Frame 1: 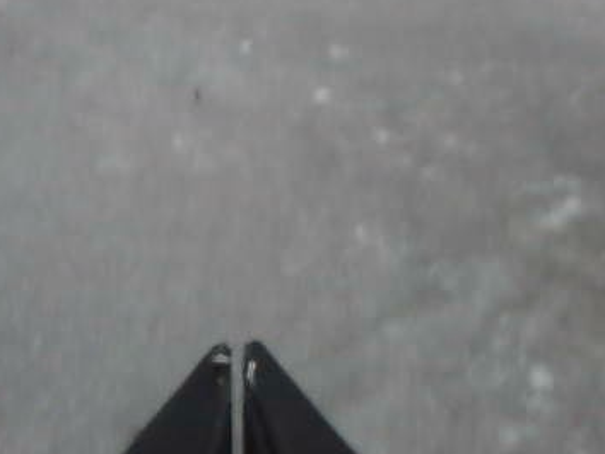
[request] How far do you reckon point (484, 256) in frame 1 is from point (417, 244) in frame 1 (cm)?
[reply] I get 3.0 cm.
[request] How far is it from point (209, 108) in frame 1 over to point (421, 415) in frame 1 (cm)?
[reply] Close to 23.9 cm.
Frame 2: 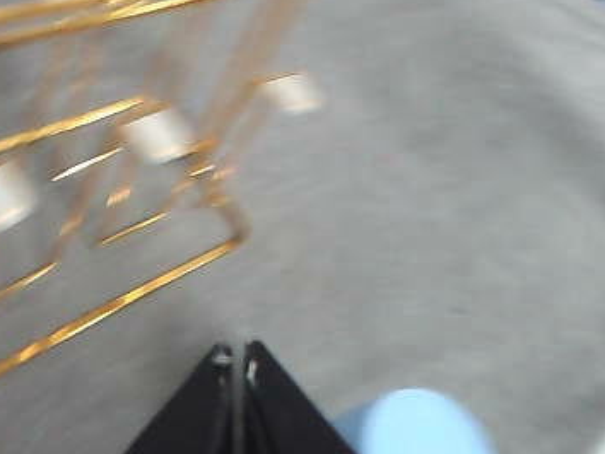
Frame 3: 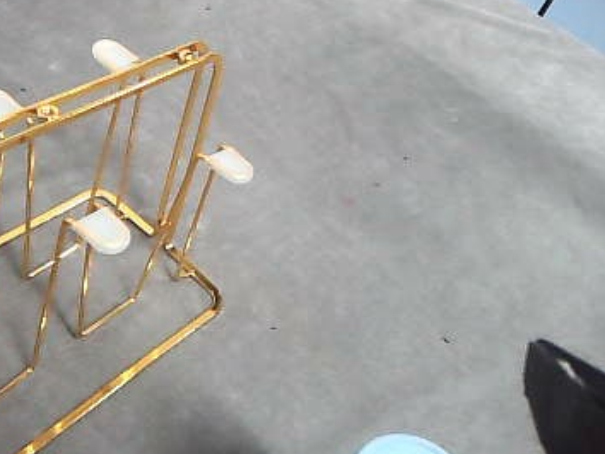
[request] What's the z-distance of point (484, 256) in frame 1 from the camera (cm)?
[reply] About 36.4 cm from the camera.
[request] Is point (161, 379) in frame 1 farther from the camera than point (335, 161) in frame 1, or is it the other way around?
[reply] Point (335, 161) in frame 1 is deeper.
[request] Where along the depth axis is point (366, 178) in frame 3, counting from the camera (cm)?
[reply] Around 66.2 cm.
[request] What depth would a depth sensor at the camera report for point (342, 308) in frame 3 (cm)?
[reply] Close to 55.9 cm.
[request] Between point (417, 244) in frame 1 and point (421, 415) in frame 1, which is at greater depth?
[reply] Point (417, 244) in frame 1 is deeper.
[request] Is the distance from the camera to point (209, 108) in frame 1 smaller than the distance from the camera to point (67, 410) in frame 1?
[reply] no
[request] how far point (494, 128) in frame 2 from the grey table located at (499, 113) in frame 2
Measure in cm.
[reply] Straight line: 2.7 cm.
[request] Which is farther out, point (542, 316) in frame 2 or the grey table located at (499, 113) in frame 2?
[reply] The grey table located at (499, 113) in frame 2 sits farther back.
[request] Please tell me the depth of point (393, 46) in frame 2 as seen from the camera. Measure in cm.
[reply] Around 71.8 cm.
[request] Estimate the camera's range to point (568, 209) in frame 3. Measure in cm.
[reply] I'd say 72.2 cm.
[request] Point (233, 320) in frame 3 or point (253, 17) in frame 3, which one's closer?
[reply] Point (233, 320) in frame 3 is in front.
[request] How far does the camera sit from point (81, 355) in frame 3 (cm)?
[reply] Roughly 46.6 cm.
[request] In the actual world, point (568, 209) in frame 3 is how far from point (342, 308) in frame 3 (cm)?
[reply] They're about 27.6 cm apart.
